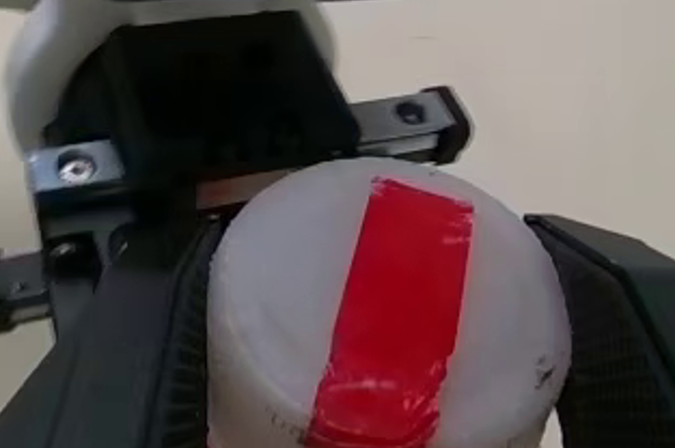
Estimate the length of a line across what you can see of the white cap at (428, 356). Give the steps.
Actual span ≈ 3.6 cm
Endpoints: (210, 356), (568, 356)
Apparent span = 568 - 210 = 358 px
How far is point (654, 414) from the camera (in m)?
0.069
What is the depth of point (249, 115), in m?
0.142
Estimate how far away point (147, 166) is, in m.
0.134
